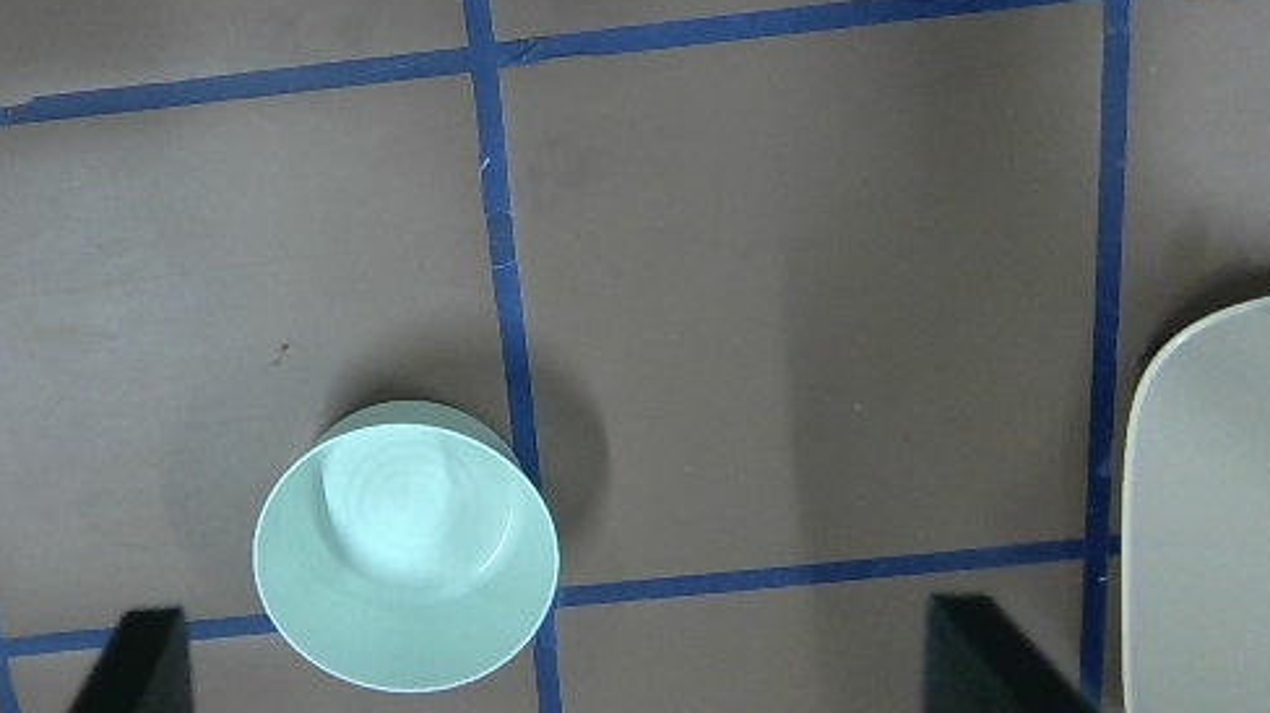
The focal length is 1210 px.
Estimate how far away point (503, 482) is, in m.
0.50
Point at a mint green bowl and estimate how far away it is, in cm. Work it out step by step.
Position in the image: (407, 545)
Endpoints: (306, 453), (510, 657)
Size in the image = sqrt((510 - 306)^2 + (657 - 453)^2) = 288 px
Physical size: about 11.6 cm
Distance from the camera = focal length * physical size / size in the image = 1210 * 11.6 / 288 = 48.7 cm
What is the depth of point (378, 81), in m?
0.46
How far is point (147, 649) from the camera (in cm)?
13.3
